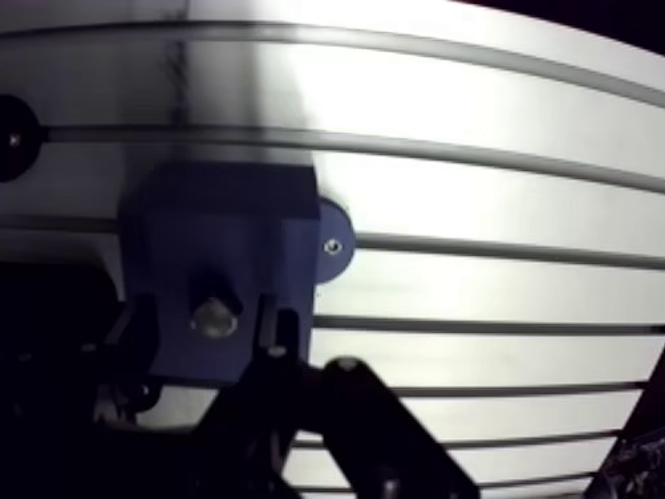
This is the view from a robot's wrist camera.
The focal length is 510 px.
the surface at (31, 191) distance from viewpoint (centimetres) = 23.4
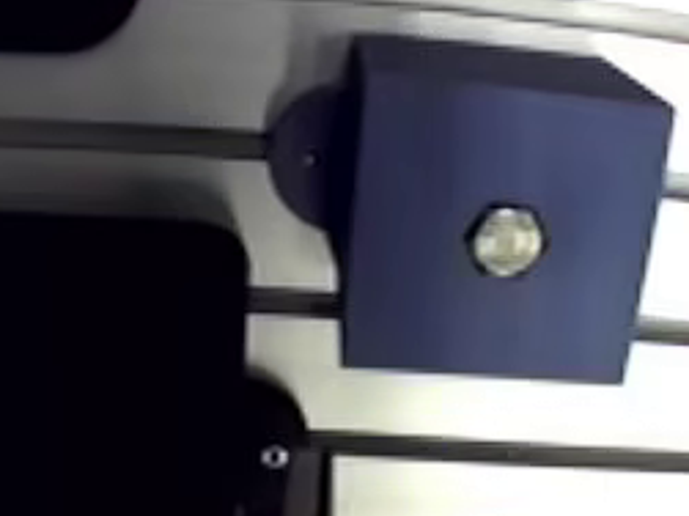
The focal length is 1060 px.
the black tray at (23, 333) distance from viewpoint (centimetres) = 32.9
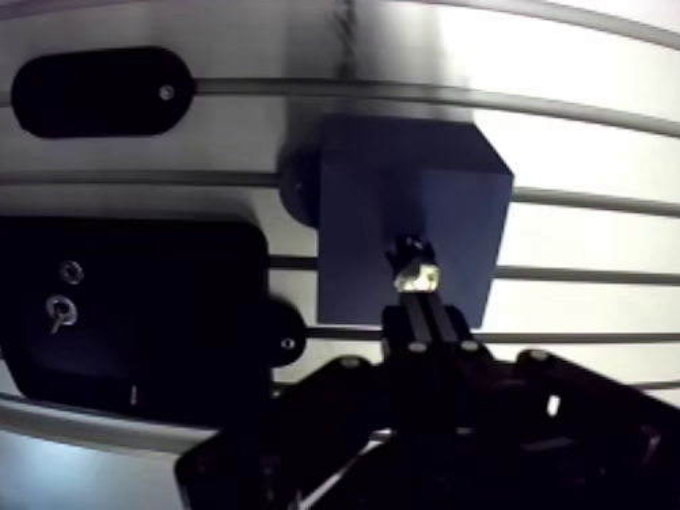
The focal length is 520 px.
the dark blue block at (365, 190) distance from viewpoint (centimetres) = 19.4
